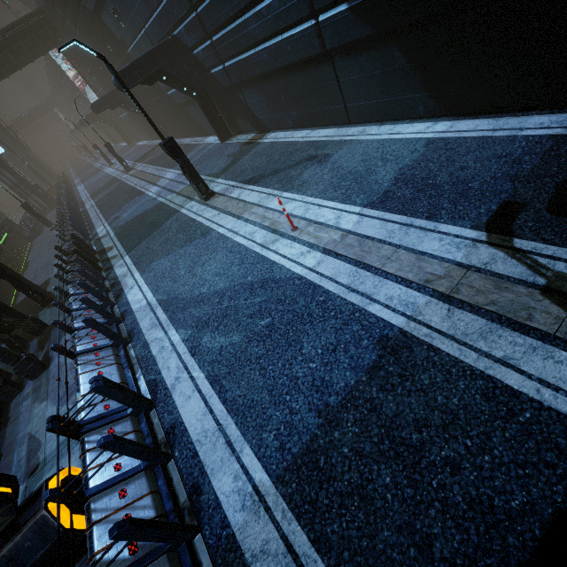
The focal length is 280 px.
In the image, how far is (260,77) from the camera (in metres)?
11.5

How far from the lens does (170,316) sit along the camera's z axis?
7.30 m

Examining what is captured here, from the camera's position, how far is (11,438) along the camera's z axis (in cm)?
702

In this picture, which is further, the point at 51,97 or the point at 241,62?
the point at 51,97

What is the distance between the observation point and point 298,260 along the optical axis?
21.1 ft

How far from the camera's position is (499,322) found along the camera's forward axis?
3.78 meters

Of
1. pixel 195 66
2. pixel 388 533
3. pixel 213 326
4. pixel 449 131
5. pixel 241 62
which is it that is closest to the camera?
pixel 388 533

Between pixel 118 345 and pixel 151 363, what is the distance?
1.35 m

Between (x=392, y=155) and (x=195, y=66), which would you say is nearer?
(x=392, y=155)

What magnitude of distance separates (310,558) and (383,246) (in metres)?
4.73

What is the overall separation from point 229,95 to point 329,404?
1518 cm

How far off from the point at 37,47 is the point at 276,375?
37977 millimetres

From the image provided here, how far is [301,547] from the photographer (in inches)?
125

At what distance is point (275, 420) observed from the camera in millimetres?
4258

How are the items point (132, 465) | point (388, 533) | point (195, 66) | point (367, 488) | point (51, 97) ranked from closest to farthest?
point (388, 533)
point (367, 488)
point (132, 465)
point (195, 66)
point (51, 97)

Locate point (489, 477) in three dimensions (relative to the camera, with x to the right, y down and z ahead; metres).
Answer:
(2.09, 1.96, 2.87)

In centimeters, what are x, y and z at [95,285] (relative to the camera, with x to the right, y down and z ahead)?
(-635, 7, 956)

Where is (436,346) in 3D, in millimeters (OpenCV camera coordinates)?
(2107, 873, 3908)

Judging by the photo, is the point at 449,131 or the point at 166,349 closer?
the point at 166,349

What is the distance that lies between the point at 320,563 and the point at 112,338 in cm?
627

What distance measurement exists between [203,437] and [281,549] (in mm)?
1963

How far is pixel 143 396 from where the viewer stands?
5.51m

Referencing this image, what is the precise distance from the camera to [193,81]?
1429 centimetres
